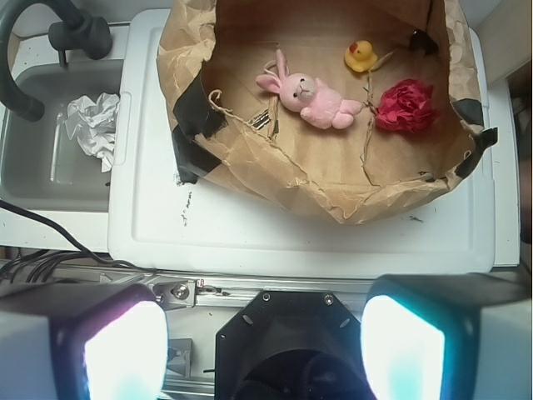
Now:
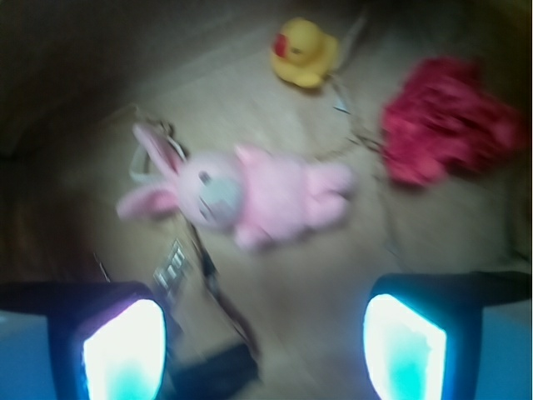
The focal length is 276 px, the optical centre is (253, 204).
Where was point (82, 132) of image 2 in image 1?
[241, 42]
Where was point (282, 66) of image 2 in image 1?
[349, 57]
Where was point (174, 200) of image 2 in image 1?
[278, 88]
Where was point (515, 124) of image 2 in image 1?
[429, 106]
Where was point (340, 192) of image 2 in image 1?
[352, 114]
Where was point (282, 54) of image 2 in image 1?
[352, 51]
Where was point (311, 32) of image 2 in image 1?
[369, 48]
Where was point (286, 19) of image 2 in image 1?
[359, 39]
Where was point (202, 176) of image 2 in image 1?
[302, 79]
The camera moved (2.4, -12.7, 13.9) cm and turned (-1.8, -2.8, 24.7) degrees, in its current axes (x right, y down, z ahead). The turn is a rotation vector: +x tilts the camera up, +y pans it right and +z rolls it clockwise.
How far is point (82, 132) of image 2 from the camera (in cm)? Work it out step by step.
Match in image 1: (241, 42)
Lens distortion: too large to triangulate
Estimated depth ≈ 15.5 cm
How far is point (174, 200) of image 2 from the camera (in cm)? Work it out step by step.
Match in image 1: (278, 88)
Lens distortion: small
Corrected for the turn = (278, 88) rotated by (1.8, 2.8, -24.7) degrees = (238, 75)
Shift in y = 75 - 200 = -125 px
Pixels from centre = 75 - 204 = -129 px
Depth = (focal length × move down - pixels from centre × move ahead) / shift = (276 × (-12.7) - (-129) × 13.9) / (-125) = (-3505.2 - (-1793.1)) / (-125) = -1712.1 / (-125) = 13.7 cm
